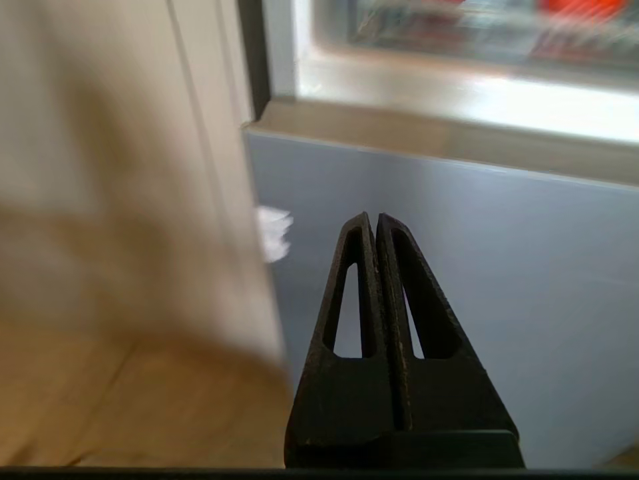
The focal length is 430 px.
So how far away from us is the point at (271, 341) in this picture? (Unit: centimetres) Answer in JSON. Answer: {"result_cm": 90.7}
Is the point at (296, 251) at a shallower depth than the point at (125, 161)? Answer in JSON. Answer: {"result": true}
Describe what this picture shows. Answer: A closed black two-fingered gripper points toward a smooth grey panel below a glass-fronted, metal-framed compartment, with a pale wood-like panel on the left and a brown floor below.
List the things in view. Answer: black gripper, grey panel, glass-fronted compartment, red item behind the glass, small white patch, pale side panel, brown floor
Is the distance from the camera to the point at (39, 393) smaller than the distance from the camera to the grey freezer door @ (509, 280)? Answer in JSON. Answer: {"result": false}
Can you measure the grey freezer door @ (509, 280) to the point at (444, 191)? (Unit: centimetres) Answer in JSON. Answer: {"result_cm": 14.5}
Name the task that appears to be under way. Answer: Possibly approaching a grey appliance; unclear
